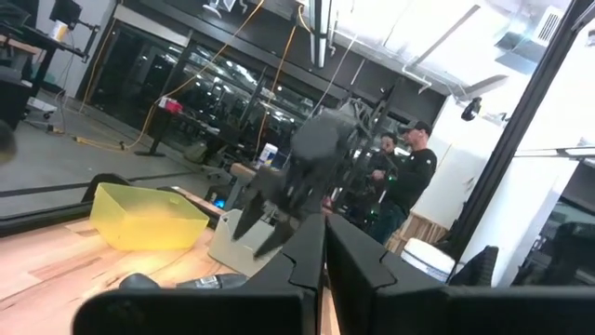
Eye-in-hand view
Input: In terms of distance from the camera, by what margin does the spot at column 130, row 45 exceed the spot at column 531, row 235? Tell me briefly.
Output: 1.23 m, approximately.
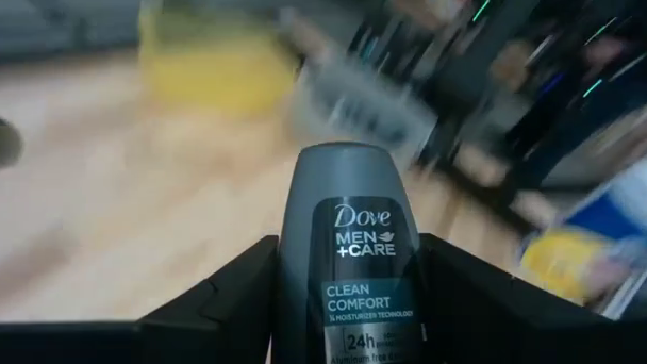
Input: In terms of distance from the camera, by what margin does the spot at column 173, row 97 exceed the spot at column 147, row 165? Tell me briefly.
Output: 0.06 m, approximately.
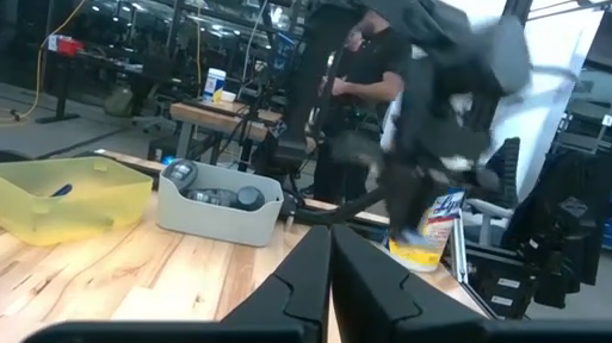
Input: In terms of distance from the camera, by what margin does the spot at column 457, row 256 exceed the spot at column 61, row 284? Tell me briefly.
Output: 0.32 m, approximately.
